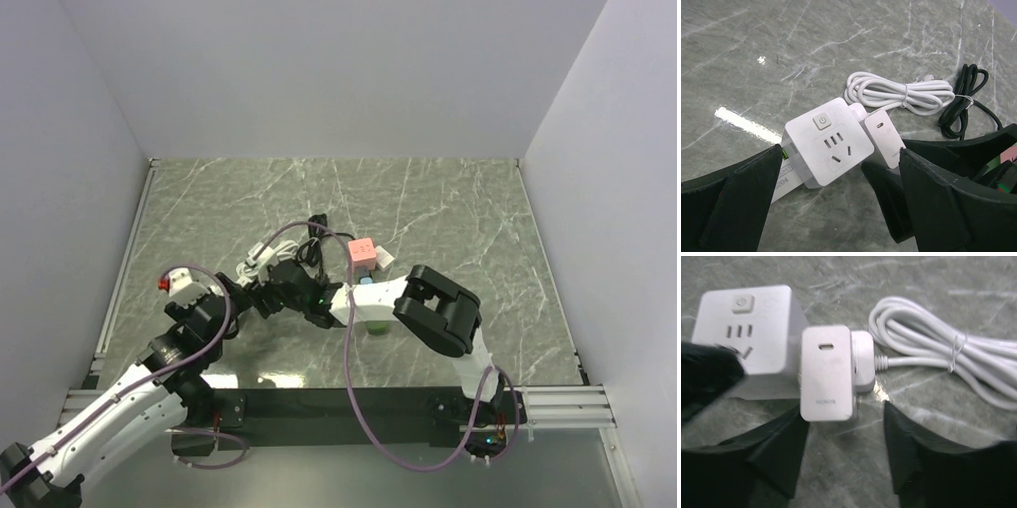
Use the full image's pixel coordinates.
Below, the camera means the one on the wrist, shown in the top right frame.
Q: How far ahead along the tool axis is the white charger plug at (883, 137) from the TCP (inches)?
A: 1.4
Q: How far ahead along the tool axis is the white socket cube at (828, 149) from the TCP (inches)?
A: 0.4
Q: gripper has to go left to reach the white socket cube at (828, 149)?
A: Yes.
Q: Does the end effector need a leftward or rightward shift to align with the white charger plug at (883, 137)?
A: right
